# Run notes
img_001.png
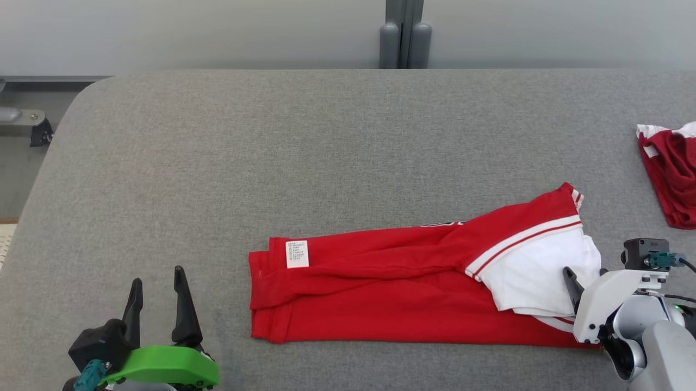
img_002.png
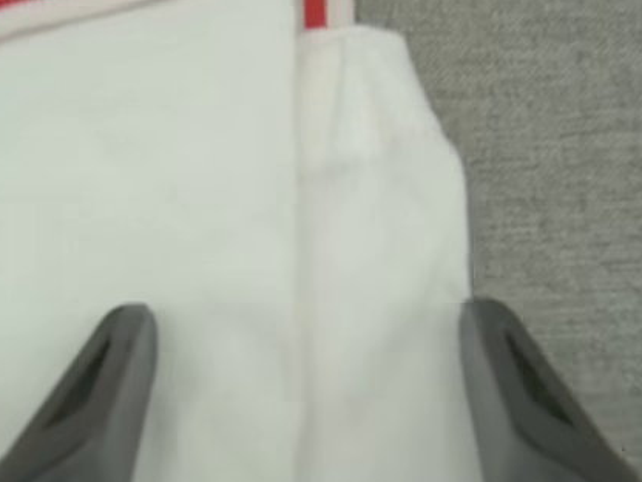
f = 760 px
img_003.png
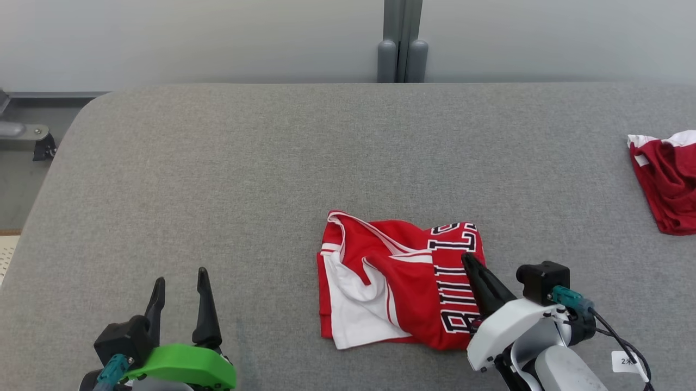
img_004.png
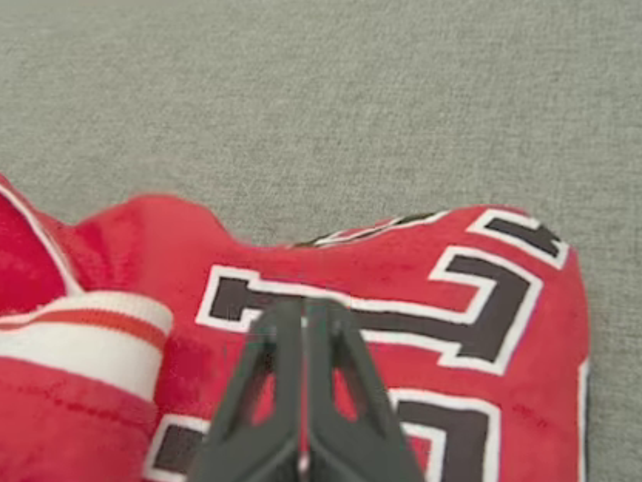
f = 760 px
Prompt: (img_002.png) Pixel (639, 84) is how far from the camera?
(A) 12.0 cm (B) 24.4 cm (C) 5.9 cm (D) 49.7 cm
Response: A

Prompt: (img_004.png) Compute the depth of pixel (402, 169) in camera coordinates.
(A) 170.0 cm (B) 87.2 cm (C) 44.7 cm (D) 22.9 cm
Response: D

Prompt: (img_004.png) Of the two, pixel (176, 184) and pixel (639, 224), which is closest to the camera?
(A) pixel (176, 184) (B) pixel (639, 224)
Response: B

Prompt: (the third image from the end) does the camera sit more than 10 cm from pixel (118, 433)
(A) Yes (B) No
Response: B

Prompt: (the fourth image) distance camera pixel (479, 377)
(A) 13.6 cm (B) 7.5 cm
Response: A

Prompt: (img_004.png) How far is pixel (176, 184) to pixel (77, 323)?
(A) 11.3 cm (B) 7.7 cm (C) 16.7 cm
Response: A

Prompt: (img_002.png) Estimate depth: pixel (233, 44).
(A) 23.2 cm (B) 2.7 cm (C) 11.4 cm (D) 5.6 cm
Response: C

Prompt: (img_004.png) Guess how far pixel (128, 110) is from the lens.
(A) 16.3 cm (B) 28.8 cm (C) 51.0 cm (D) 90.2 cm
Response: B

